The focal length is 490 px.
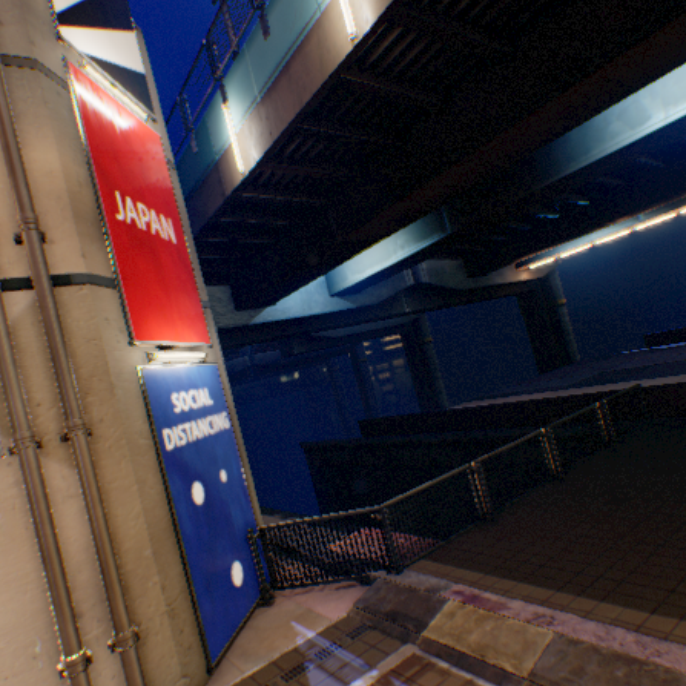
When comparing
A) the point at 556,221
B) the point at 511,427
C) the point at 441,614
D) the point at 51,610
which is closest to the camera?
the point at 51,610

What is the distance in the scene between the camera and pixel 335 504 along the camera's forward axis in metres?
28.2

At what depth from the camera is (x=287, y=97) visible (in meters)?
10.9

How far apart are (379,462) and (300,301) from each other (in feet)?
29.5

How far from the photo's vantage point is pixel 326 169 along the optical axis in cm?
1389

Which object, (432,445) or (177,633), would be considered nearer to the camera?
(177,633)

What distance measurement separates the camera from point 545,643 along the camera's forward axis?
5454 mm

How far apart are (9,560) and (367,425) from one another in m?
20.1

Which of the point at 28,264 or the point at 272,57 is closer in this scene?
the point at 28,264

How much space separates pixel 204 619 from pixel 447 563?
3.92 meters

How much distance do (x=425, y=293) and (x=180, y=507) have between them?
2701 centimetres

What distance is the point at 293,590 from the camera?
355 inches

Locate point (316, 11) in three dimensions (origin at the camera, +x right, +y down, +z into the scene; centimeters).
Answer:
(-51, -639, 966)

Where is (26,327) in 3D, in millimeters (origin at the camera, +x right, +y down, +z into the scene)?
(-3890, -182, 5961)

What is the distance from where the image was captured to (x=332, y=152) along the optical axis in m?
13.2

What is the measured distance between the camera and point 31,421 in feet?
18.1

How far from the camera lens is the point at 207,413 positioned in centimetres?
863

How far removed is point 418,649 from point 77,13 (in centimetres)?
1075

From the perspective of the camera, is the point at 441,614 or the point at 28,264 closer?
the point at 28,264

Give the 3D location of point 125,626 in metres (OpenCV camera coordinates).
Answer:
(-2.54, 3.32, 5.58)

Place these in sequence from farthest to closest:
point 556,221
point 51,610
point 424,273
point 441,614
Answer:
point 424,273
point 556,221
point 441,614
point 51,610

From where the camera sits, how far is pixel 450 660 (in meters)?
5.85

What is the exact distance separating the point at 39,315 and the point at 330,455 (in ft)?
74.9
